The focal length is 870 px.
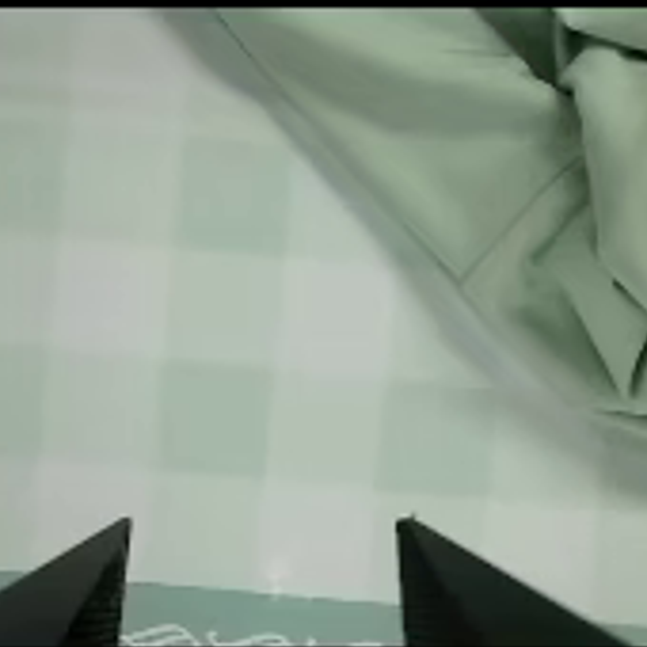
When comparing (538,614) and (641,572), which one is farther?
(641,572)

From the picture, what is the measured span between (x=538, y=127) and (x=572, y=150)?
15 mm

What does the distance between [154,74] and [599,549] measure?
0.24 metres

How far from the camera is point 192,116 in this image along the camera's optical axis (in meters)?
0.32

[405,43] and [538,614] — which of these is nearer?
[538,614]

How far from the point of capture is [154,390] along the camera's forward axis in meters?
0.31

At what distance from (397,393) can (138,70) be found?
0.492 feet

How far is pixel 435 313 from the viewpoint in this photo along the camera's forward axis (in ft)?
1.06

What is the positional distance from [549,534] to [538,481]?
20 mm

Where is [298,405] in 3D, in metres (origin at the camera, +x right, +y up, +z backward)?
(-0.009, -0.030, -0.318)

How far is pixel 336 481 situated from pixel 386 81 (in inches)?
5.76

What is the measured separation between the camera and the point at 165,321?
314mm

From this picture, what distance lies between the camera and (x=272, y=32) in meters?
0.32

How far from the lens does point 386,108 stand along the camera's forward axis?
32.3 centimetres

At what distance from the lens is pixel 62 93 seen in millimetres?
313

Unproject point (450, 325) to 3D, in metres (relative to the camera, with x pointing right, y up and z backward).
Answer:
(0.046, -0.001, -0.324)

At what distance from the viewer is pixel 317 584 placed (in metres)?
0.32

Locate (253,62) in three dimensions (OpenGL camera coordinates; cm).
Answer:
(-2.6, 9.4, -31.9)

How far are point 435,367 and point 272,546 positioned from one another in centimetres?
8.9

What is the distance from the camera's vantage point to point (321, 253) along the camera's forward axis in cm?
32.0
